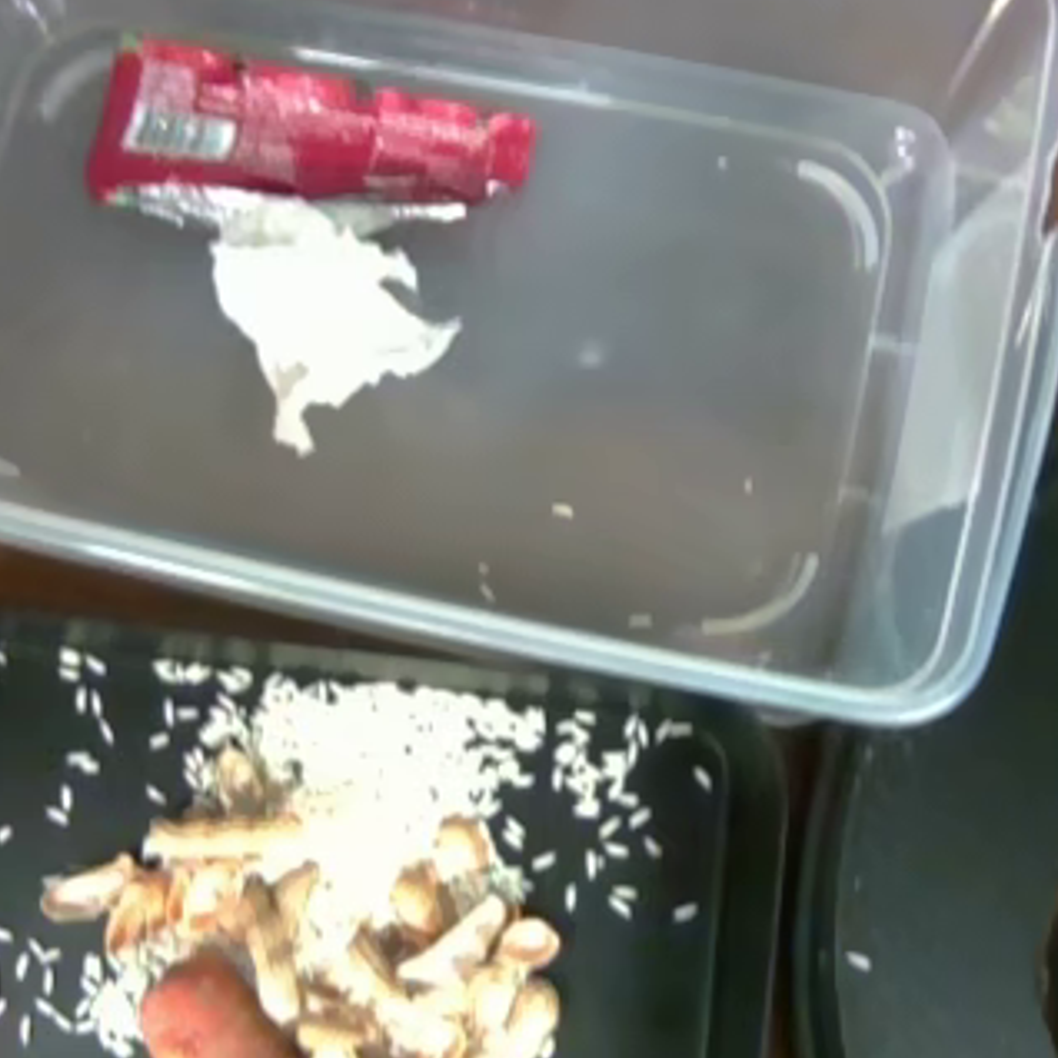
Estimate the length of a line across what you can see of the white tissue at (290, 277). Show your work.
Actual size ≈ 5.8 cm
Edge pixels: (245, 215), (369, 384)
Apparent size = √((369 − 245)² + (384 − 215)²) = 210 px
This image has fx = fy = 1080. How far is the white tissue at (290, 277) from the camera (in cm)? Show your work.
Distance = focal length × actual size ÷ apparent size = 1080 × 5.8 ÷ 210 = 29.8 cm
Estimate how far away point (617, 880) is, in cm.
30.9
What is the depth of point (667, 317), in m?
0.33
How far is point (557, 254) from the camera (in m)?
0.34
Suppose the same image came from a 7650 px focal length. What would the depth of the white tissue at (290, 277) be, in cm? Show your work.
Distance = focal length × actual size ÷ apparent size = 7650 × 5.8 ÷ 210 = 211.3 cm
